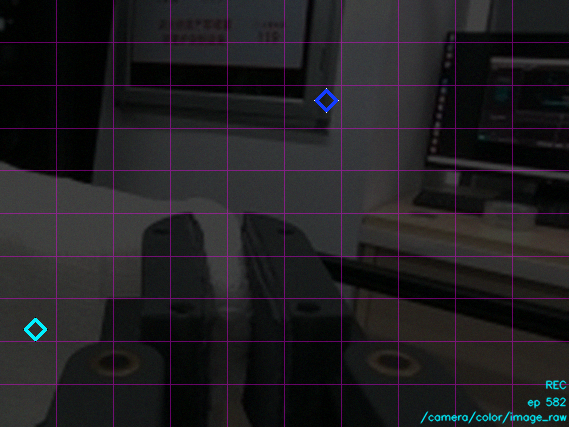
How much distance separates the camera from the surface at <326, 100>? 4.7 ft
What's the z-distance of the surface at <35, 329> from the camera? 0.5 ft
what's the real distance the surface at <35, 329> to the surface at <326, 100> 4.3 ft
